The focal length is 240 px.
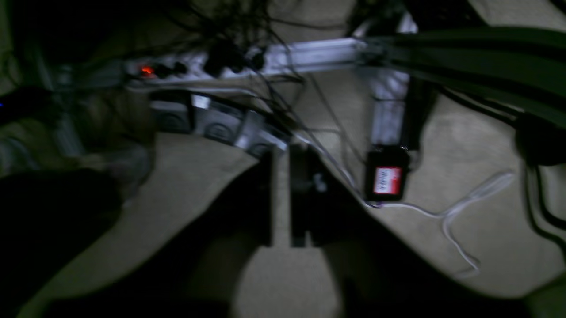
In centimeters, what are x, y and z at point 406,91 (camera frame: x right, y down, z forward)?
(23.0, -13.6, 46.6)

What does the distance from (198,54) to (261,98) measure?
14.6 centimetres

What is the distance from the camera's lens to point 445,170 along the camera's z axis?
577mm

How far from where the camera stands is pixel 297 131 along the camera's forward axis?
1.783 ft

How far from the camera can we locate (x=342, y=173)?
22.70 inches

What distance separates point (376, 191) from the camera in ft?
1.885

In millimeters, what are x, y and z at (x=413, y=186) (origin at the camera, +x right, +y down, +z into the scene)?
(315, 62, 600)

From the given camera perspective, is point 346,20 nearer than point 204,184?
Yes

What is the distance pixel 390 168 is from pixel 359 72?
0.225 m

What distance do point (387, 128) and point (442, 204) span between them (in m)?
0.282

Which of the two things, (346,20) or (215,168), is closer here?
(346,20)

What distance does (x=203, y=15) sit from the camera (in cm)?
42.8

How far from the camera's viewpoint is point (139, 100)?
534 millimetres

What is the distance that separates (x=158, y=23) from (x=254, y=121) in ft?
0.828

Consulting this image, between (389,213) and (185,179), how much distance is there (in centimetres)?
54.8

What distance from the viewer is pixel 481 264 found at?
67.6 centimetres

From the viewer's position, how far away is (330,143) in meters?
0.549

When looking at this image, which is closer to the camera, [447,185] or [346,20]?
[346,20]

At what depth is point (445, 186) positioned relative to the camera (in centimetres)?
59.3

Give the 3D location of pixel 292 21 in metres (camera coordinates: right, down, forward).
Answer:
(0.008, -0.253, 0.433)

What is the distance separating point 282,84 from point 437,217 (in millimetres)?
527
